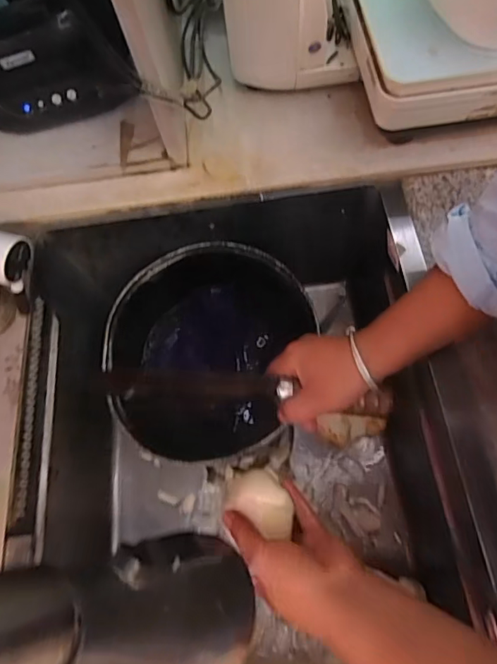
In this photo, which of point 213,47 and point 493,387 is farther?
point 213,47

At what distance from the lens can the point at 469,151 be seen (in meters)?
0.465

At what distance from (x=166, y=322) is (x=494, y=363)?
1.255 ft

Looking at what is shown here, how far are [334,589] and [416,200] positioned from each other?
0.332 meters

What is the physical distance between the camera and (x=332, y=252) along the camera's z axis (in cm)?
70.9

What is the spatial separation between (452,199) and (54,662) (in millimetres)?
467

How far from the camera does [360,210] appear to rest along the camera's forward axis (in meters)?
0.682

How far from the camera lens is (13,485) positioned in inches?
17.32

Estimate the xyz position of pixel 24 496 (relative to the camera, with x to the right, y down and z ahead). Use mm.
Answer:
(-183, 125, 447)

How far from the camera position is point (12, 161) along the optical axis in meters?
0.498

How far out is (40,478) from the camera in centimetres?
47.0

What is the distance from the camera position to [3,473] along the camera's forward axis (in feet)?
1.446

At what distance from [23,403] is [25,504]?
78 mm

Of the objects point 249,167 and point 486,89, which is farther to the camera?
point 249,167

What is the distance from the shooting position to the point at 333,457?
0.638 meters

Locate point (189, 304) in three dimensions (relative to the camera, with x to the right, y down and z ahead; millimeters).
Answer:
(-75, -43, 650)

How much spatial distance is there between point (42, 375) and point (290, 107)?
1.216ft

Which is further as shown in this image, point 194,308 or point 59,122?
point 194,308

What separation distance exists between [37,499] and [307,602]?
0.768 feet

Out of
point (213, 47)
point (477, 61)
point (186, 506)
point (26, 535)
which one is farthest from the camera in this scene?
point (186, 506)

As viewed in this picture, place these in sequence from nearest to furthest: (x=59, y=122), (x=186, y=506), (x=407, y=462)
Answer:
(x=59, y=122) < (x=186, y=506) < (x=407, y=462)

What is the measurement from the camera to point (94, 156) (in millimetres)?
488

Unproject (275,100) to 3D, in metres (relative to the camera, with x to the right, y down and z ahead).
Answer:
(0.030, -0.257, 0.505)
